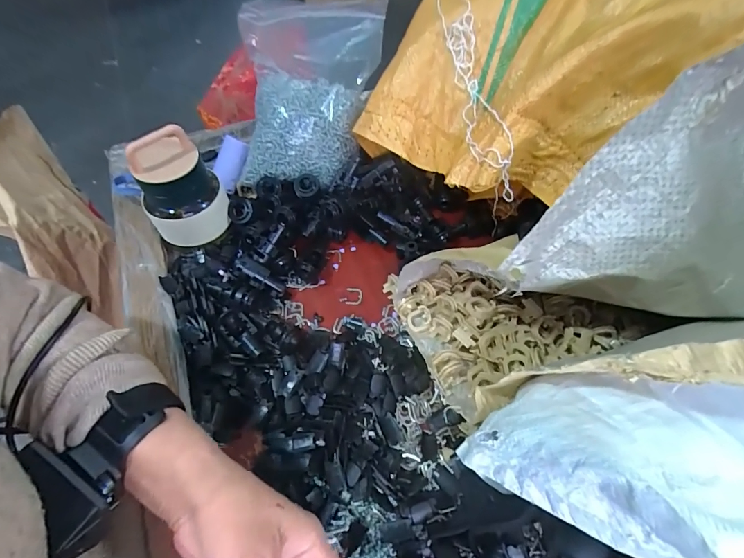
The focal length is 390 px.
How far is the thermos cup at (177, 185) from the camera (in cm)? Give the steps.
Edges: (146, 134), (208, 242)
Actual size ≈ 12.2 cm
Size in pixels = √((208 − 146)² + (242 − 134)²) = 125 px
Distance = focal length × actual size ÷ size in pixels = 390 × 12.2 ÷ 125 = 38.1 cm
